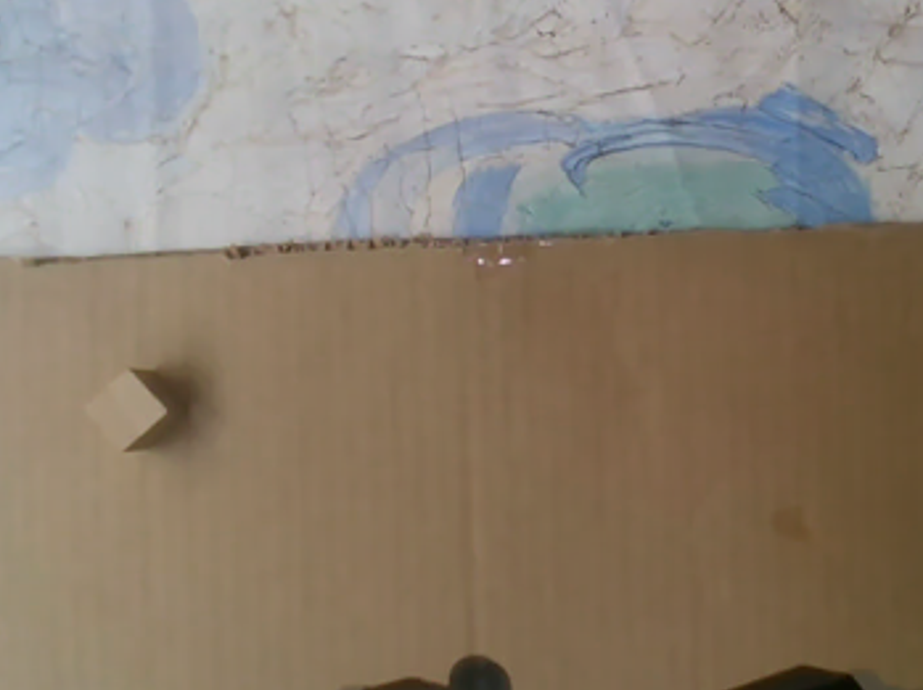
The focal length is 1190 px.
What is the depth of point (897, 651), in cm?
41.4
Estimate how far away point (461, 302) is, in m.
0.420
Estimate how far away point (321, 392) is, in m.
0.418
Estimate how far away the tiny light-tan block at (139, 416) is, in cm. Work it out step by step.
Real size ~ 2.3 cm
Edges: (108, 385), (157, 434)
Size in the image = sqrt((157 - 108)**2 + (434 - 385)**2) = 69 px
Depth = focal length * real size / size in the image = 1190 * 2.3 / 69 = 39.7 cm
